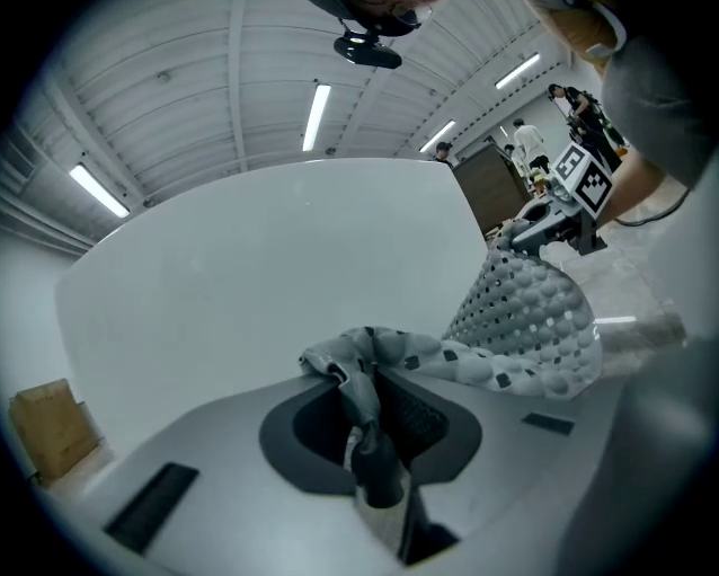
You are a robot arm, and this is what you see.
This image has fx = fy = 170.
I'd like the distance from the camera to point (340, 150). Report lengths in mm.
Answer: 2645 millimeters.
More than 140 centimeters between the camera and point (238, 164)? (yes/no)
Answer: Yes.
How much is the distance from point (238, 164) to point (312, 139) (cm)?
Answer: 116.7 centimeters.
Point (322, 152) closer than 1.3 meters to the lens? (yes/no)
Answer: No.
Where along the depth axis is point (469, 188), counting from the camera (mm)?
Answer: 1042 millimeters.
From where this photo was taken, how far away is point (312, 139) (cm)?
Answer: 195.0 centimeters.
